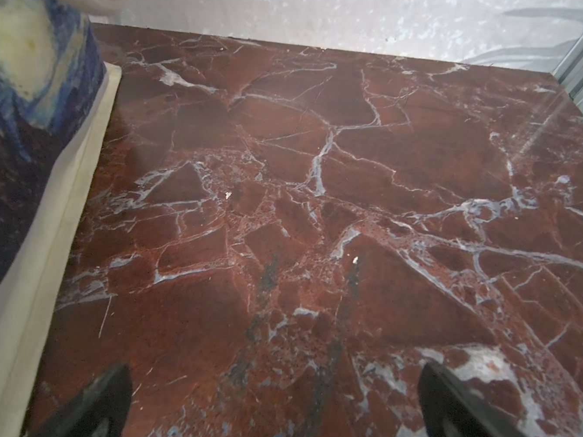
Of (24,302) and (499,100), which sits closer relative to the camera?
(24,302)

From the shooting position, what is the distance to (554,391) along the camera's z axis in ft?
0.551

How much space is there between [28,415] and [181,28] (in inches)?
16.60

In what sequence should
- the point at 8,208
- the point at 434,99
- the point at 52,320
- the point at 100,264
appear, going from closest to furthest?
1. the point at 8,208
2. the point at 52,320
3. the point at 100,264
4. the point at 434,99

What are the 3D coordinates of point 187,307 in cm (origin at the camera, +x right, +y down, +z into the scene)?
(-6.2, 4.9, 17.2)

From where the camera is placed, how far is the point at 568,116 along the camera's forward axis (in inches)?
12.56

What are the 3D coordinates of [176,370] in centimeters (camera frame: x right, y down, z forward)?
(-6.1, 7.4, 15.3)

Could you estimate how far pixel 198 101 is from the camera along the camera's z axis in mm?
283

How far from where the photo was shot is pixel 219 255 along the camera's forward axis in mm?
193

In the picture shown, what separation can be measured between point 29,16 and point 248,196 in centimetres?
15.1

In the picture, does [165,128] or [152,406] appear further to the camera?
[165,128]

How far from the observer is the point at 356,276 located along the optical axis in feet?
0.637

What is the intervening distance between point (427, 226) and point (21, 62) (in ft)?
0.772

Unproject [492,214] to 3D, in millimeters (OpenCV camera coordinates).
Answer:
(153, -3, 234)

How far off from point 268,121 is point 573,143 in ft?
0.954

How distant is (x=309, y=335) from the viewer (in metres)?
0.170

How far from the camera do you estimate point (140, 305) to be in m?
0.169

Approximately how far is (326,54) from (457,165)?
7.76 inches

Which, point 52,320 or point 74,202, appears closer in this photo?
point 52,320

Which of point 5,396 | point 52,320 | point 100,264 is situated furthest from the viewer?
point 100,264

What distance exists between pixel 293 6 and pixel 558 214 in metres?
0.345

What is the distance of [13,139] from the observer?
0.092 meters

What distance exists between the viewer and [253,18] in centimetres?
37.8
